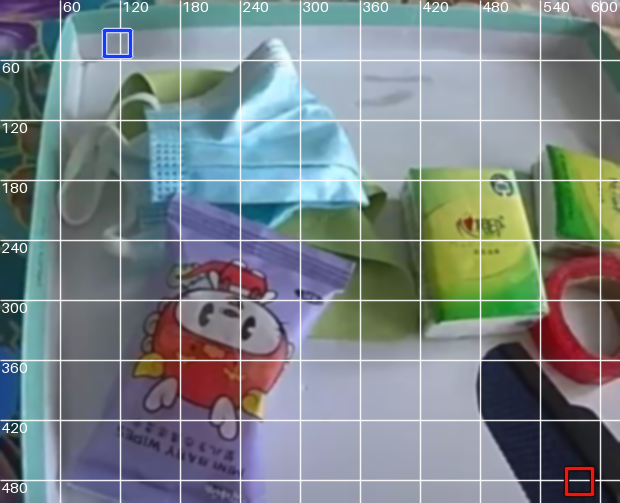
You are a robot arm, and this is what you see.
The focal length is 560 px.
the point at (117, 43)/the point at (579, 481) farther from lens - the point at (117, 43)
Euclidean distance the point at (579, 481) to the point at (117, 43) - 9.6 inches
